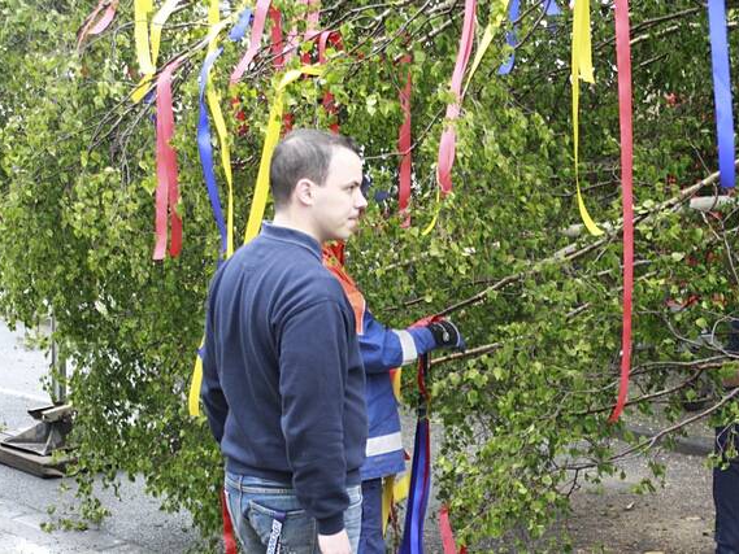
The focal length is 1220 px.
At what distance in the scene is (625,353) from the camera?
3170 mm

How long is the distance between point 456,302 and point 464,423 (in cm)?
46

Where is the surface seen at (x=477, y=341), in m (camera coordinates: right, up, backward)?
(0.39, -0.23, -4.41)

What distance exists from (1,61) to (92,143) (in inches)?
34.4

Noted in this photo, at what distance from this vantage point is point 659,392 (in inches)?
156

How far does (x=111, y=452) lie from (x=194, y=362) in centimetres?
104

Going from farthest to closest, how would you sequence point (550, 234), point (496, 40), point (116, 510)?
point (116, 510) → point (550, 234) → point (496, 40)

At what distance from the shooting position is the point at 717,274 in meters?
3.56

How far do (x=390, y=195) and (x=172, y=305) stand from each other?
0.93 m

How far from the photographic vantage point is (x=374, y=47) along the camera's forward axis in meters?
3.58

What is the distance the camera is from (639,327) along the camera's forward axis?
11.9 feet

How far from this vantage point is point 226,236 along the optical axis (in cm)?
401

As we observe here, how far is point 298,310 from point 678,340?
1488 mm

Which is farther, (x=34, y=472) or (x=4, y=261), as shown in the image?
(x=34, y=472)

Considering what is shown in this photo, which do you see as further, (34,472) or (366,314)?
(34,472)

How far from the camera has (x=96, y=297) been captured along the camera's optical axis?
16.1ft

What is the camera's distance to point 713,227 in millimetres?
3868

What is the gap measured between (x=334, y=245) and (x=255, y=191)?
33cm

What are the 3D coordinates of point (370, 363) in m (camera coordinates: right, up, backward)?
(0.00, -0.27, -3.76)

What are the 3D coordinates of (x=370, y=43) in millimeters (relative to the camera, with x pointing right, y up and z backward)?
(4, 696, -3631)

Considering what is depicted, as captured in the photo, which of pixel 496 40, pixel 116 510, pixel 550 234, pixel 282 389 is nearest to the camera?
pixel 282 389

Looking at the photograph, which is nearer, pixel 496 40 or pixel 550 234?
pixel 496 40

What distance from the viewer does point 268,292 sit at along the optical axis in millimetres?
2848
